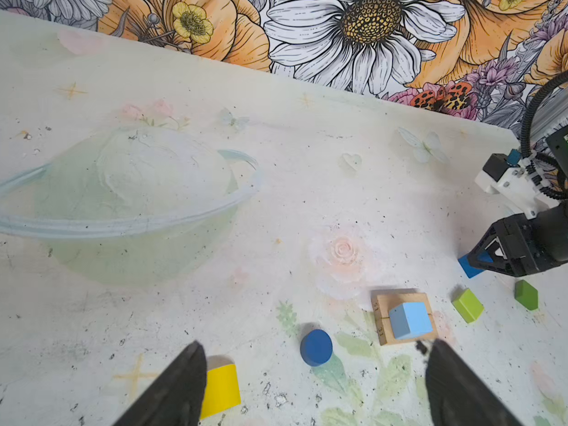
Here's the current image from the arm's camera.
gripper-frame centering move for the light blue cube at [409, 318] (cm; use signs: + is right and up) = 10.1, -17.7
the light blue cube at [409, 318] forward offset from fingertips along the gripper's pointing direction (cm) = 17.1
